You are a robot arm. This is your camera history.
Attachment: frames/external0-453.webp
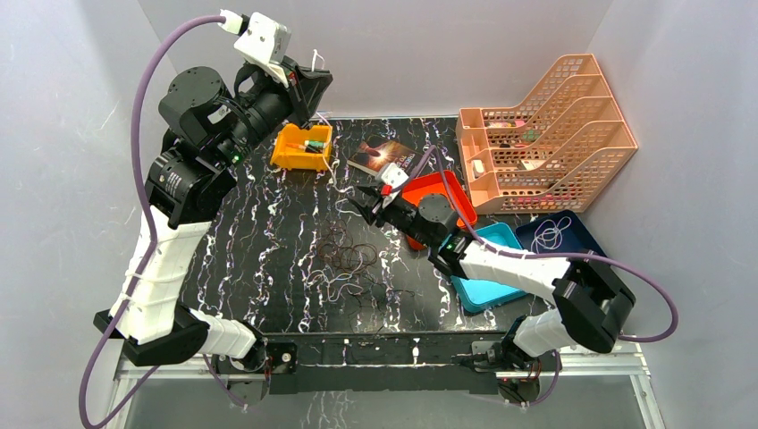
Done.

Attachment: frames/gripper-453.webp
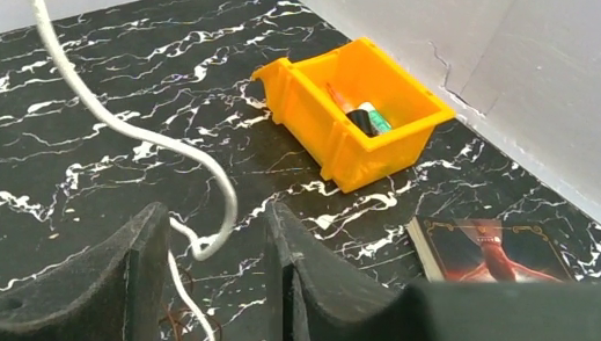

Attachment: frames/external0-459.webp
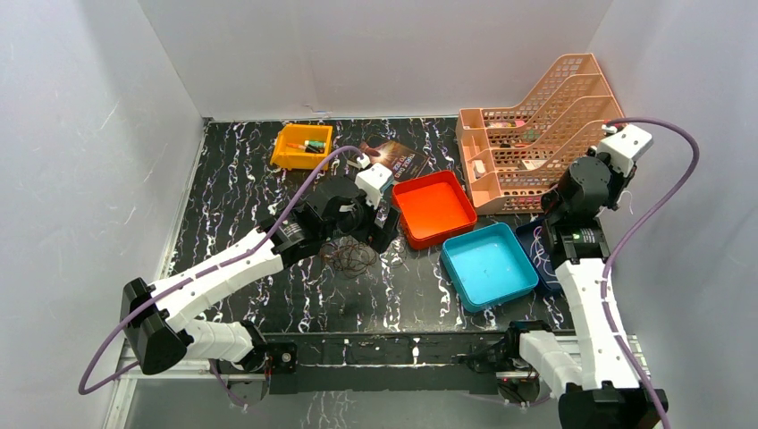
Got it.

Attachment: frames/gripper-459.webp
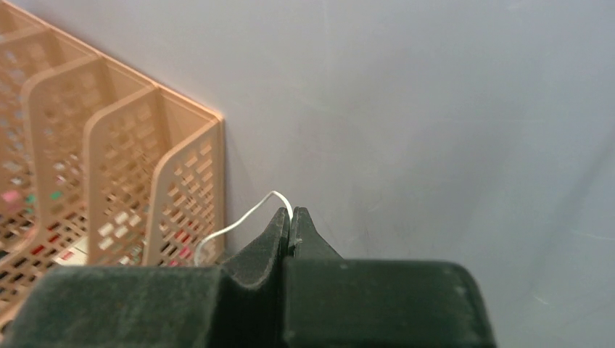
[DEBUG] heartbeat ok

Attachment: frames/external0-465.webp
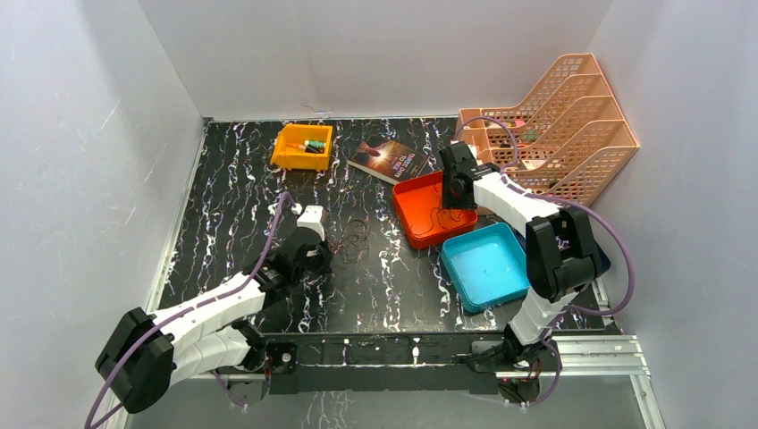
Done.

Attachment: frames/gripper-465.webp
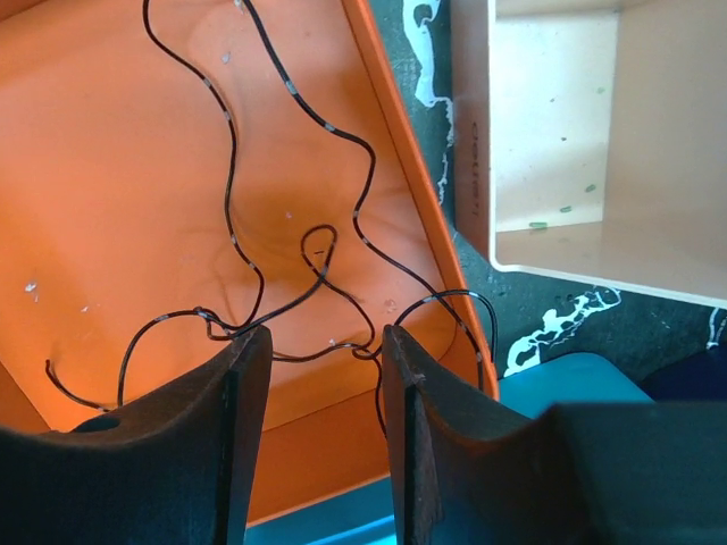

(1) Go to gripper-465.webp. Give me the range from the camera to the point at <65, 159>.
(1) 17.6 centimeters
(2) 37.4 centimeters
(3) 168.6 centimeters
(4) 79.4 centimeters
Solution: (1)
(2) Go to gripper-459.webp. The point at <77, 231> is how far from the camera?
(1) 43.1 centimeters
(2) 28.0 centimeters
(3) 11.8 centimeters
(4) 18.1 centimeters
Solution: (1)
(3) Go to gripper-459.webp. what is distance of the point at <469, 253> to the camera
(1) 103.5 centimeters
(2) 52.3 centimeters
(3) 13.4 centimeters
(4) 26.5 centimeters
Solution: (4)
